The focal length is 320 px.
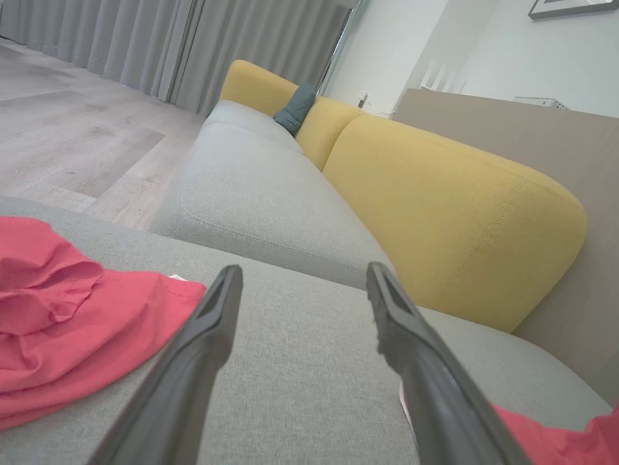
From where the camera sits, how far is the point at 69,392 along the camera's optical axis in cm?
17.7

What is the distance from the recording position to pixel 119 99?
8.313 feet

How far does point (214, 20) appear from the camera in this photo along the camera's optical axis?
10.226 ft

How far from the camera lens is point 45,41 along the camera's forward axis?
9.348 ft

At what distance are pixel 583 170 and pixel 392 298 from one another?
3.356 ft

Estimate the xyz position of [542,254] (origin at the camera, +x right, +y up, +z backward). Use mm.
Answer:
(517, -48, -696)

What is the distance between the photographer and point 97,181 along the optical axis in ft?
3.972

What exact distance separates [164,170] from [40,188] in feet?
2.072

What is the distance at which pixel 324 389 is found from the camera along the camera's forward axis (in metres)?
0.275

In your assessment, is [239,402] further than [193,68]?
No

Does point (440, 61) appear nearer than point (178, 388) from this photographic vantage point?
No

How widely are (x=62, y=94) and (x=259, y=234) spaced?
2241mm

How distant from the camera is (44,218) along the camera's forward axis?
0.349 meters

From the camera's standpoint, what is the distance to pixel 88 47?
295.4 cm

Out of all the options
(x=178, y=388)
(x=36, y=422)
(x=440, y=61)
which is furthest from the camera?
(x=440, y=61)

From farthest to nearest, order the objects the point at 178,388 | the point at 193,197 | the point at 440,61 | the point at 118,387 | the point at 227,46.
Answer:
1. the point at 227,46
2. the point at 440,61
3. the point at 193,197
4. the point at 118,387
5. the point at 178,388

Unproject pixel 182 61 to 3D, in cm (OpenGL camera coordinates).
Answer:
(-128.7, 173.3, -319.2)

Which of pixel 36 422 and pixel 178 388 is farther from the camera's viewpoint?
pixel 36 422

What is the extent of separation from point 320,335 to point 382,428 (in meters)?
0.110

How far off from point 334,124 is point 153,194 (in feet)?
3.307

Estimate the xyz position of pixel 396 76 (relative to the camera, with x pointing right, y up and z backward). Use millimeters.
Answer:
(529, 952, -1965)

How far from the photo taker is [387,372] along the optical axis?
331 millimetres

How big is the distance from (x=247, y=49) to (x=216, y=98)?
0.588 metres
